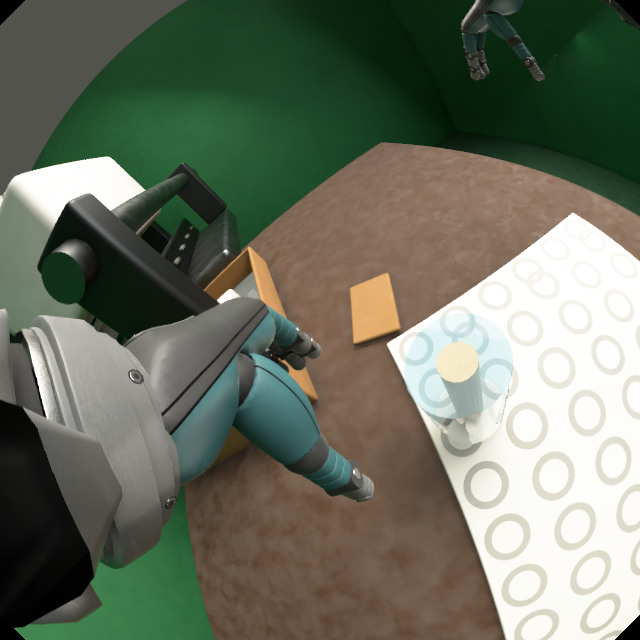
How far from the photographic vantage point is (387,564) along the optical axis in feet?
0.82

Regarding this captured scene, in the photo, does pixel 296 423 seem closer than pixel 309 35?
Yes

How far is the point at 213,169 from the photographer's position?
1842 mm

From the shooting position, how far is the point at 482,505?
232mm

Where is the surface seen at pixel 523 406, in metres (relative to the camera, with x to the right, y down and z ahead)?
(0.280, 0.119, 0.271)

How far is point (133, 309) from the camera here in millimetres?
382

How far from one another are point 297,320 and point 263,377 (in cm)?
58.4

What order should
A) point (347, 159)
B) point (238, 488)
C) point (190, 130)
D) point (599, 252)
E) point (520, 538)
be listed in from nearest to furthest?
point (520, 538) < point (599, 252) < point (238, 488) < point (190, 130) < point (347, 159)

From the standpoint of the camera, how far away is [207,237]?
1316 millimetres

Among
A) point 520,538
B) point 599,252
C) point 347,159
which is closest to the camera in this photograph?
point 520,538

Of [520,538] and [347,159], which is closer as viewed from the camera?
[520,538]

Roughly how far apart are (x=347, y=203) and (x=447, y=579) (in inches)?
40.87

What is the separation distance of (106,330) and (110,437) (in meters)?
1.92

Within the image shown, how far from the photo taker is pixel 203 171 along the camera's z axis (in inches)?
71.68

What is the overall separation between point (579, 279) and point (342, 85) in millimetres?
2467

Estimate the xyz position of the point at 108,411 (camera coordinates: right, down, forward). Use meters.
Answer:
(-0.037, 0.016, 0.033)

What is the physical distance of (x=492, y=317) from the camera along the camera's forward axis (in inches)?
14.54

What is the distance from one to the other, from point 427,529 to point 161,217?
2.56m

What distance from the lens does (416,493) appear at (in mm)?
299

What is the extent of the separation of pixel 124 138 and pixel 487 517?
9.130 feet

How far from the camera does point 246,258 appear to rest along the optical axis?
928 millimetres

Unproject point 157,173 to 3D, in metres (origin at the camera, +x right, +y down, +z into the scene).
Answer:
(-1.371, -1.236, 1.673)

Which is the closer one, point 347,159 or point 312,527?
point 312,527
